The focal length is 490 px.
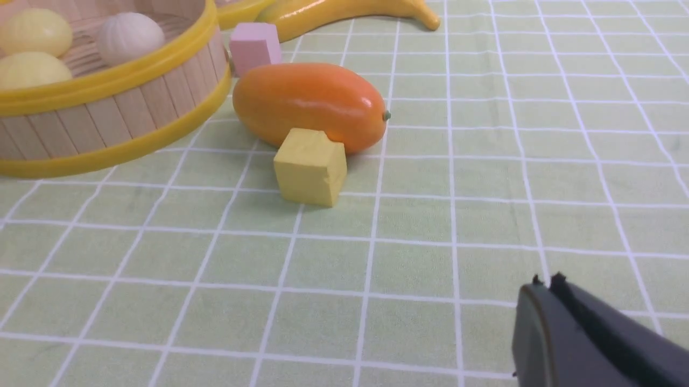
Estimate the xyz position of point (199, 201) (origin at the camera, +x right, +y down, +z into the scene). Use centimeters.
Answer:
(-11.1, -0.1, 34.8)

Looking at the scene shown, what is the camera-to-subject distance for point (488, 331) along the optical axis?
260 mm

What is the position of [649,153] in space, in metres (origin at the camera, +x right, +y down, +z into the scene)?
(0.212, -0.035, 0.353)

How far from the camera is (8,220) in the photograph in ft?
1.113

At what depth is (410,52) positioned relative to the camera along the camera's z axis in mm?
483

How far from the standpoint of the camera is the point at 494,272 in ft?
0.944

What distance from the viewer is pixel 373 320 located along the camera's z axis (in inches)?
10.63

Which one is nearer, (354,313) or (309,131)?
(354,313)

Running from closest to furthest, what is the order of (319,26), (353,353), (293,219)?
(353,353), (293,219), (319,26)

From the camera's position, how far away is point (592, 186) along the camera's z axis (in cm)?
33.3

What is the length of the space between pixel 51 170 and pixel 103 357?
0.580 feet

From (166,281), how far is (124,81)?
153mm

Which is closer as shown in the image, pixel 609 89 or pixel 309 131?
pixel 309 131

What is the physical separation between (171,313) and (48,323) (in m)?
0.071

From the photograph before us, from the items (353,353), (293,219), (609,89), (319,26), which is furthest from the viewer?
(319,26)

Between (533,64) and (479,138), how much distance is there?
0.126 m

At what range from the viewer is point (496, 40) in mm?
489

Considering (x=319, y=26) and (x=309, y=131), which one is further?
(x=319, y=26)

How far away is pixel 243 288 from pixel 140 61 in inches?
7.43

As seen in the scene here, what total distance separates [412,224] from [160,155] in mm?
212

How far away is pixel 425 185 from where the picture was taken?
1.132ft

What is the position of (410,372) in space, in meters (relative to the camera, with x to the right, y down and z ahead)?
(0.028, 0.086, 0.247)

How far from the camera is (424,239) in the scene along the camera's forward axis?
1.014 ft
